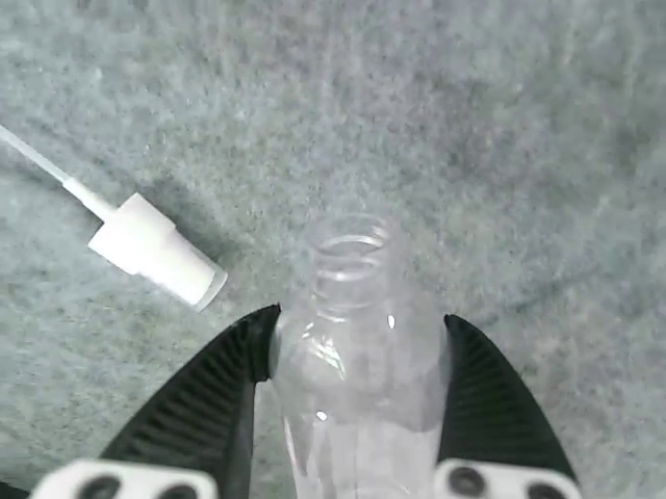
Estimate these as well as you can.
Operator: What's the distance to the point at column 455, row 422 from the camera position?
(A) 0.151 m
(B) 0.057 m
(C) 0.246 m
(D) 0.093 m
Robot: D
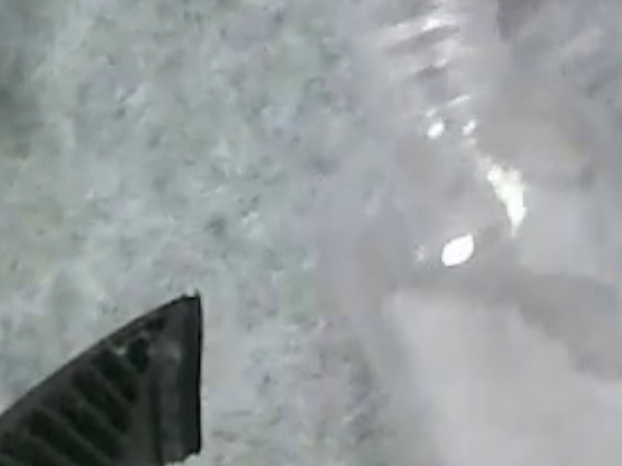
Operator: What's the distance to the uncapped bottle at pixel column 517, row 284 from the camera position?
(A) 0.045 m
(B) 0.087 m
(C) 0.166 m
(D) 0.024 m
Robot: C
